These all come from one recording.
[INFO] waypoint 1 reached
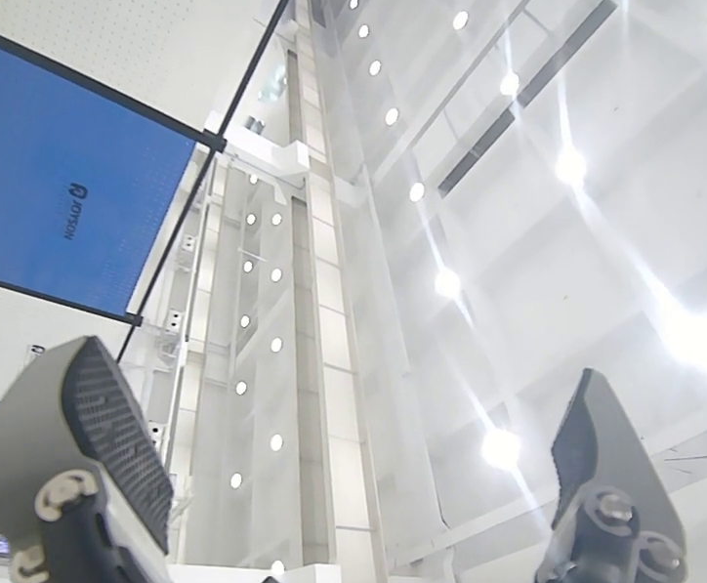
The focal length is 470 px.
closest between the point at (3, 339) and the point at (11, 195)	The point at (11, 195)
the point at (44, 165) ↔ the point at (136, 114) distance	0.58 m
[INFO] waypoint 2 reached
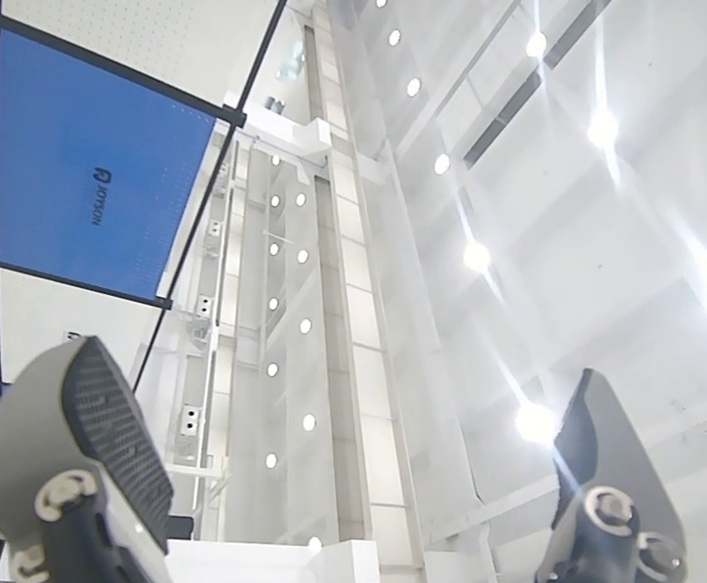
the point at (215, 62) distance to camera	2.18 m
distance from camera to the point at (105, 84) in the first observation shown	2.15 m
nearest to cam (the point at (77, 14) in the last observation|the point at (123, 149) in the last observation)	The point at (77, 14) in the last observation
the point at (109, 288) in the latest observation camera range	3.09 m
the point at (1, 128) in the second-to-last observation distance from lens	2.23 m
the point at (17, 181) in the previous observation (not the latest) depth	2.41 m
